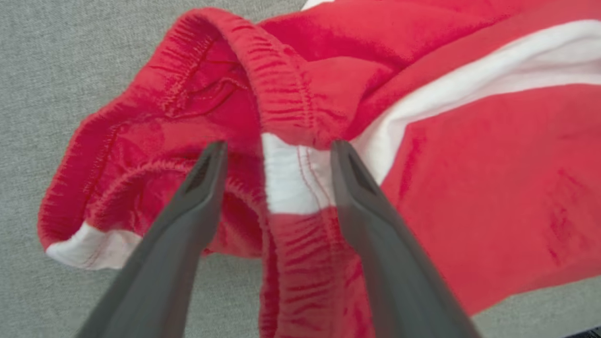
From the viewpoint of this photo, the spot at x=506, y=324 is 0.195 metres away.
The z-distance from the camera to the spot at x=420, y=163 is 0.138 metres.
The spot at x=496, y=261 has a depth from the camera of 0.160 metres.
